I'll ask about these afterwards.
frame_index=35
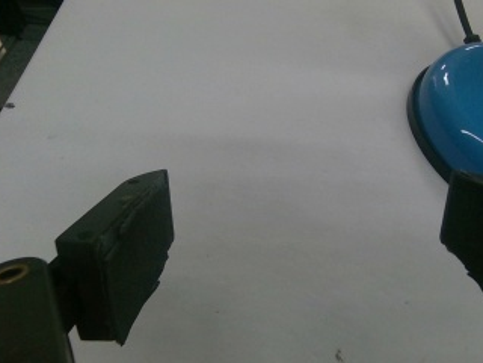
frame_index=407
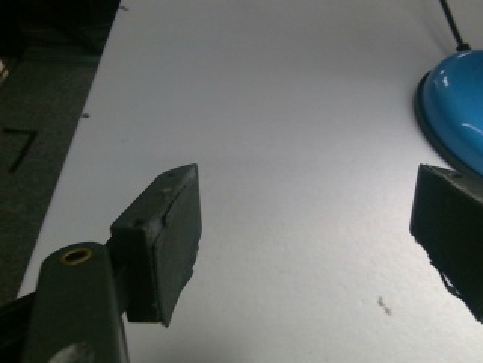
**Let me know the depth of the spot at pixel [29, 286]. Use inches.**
Approx. 5.4 inches.

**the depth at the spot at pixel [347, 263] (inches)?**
Approx. 6.2 inches.

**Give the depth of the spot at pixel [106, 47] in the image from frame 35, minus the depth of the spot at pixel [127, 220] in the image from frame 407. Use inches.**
5.4 inches.

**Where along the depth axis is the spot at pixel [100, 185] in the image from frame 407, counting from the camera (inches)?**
Approx. 6.9 inches.

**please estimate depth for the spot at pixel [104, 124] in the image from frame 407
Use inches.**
Approx. 7.9 inches.

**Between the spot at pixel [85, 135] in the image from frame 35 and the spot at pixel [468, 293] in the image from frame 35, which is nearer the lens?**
The spot at pixel [468, 293] in the image from frame 35.

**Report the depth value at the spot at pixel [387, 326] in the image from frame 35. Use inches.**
Approx. 4.9 inches.

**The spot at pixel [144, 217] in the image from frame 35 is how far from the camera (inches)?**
Approx. 3.2 inches.

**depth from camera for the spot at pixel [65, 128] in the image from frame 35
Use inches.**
Approx. 6.7 inches.

